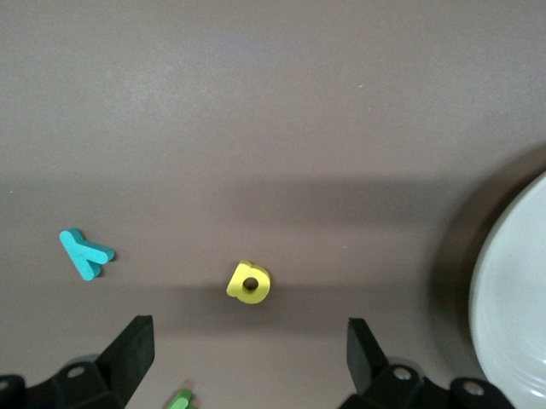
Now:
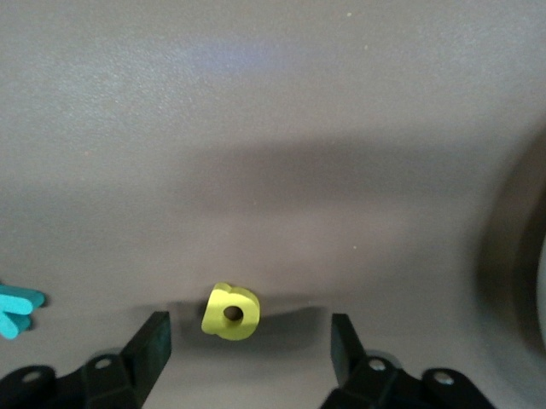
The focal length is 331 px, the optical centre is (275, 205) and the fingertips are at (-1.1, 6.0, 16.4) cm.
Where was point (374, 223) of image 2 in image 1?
[361, 235]
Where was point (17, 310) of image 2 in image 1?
[96, 260]
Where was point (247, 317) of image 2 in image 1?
[260, 287]
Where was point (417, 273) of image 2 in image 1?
[388, 273]
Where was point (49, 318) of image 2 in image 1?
[115, 269]
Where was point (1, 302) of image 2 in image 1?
[86, 253]
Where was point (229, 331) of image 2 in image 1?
[246, 296]
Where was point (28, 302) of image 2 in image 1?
[105, 255]
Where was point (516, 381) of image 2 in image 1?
[452, 364]
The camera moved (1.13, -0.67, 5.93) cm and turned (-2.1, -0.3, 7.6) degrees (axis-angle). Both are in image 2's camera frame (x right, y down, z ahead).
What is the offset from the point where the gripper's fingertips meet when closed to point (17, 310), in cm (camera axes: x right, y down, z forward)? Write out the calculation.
Same point in image 1: (96, 260)
Lens distortion: small
Without the rotation = (96, 260) rotated by (2.1, 0.3, -7.6) degrees = (107, 270)
Shift in x = 107 − 17 = 90 px
Pixels from centre = 107 − 275 = -168 px
Depth = (focal length × move right − pixels from centre × move ahead) ÷ shift = (331 × 1.13 − (-168) × 5.93) ÷ 90 = (374.03 − (-996.24)) ÷ 90 = 1370.27 ÷ 90 = 15.2 cm
Right of the camera ≈ -12.0 cm
Down from the camera ≈ 4.9 cm
From the fingertips = (right, down, depth) − fingertips = (-12.0, 4.9, 15.2) − (-1.1, 6.0, 16.4) = (-10.9, -1.1, -1.2) cm
Between the fingers? no
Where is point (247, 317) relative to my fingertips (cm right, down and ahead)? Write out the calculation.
Same point in image 1: (260, 287)
Lens distortion: small
Without the rotation = (260, 287) rotated by (2.1, 0.3, -7.6) degrees = (272, 275)
Shift in y = 275 − 317 = -42 px
Pixels from centre = 275 − 205 = 70 px
Depth = (focal length × move down − pixels from centre × move ahead) ÷ shift = (331 × (-0.67) − 70 × 5.93) ÷ (-42) = (-221.77 − 415.1) ÷ (-42) = -636.87 ÷ (-42) = 15.2 cm
Right of the camera = (x − centre x) × depth ÷ focal length = (247 − 275) × 15.2 ÷ 331 = -1.3 cm
Down from the camera = (y − centre y) × depth ÷ focal length = (317 − 205) × 15.2 ÷ 331 = 5.1 cm
From the fingertips = (right, down, depth) − fingertips = (-1.3, 5.1, 15.2) − (-1.1, 6.0, 16.4) = (-0.2, -0.9, -1.2) cm
Between the fingers? yes
